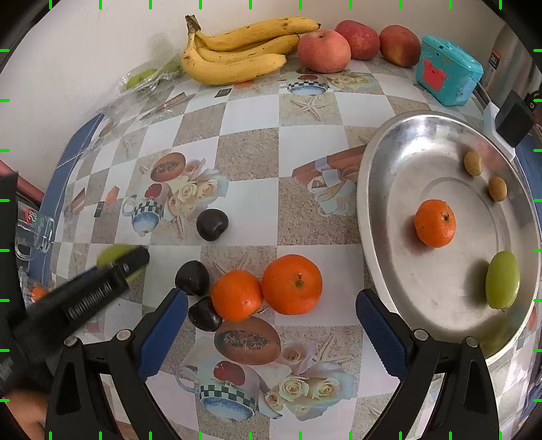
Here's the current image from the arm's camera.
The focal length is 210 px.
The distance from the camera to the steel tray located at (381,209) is 14.8 cm.
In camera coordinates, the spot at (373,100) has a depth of 20.1 cm.
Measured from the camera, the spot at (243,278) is 13.2 cm away.
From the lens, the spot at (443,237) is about 11.5 cm away.
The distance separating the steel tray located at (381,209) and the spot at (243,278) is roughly 11.5 cm.
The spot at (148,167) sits 23.2 cm from the camera.
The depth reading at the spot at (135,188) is 22.6 cm.
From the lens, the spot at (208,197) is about 19.4 cm away.
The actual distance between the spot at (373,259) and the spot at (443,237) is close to 6.6 cm.
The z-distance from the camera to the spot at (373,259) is 11.5 cm.
